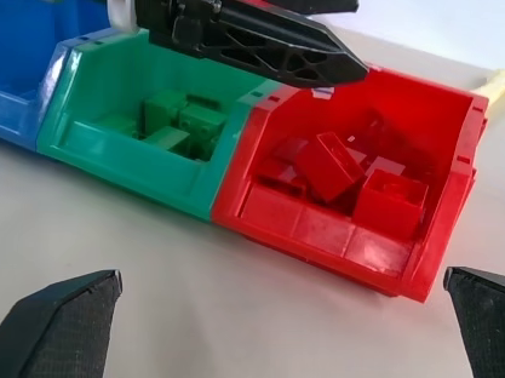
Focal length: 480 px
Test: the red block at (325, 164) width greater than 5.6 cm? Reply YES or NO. NO
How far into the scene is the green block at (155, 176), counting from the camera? 26.9 cm
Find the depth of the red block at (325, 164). 25.2 cm
